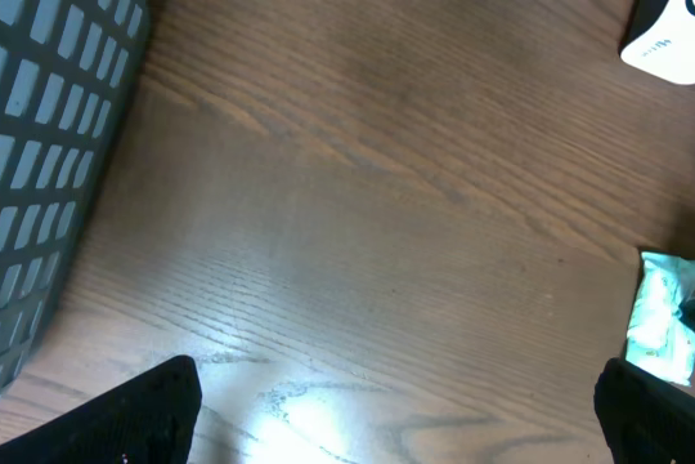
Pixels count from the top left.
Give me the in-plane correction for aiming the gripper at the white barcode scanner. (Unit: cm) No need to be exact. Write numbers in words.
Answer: Twenty-five centimetres to the right / seven centimetres up
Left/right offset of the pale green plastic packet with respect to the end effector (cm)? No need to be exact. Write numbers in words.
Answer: Twenty-eight centimetres to the right
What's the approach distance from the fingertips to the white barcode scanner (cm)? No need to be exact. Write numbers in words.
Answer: Thirty-two centimetres
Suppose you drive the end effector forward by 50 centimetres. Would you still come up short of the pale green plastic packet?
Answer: No
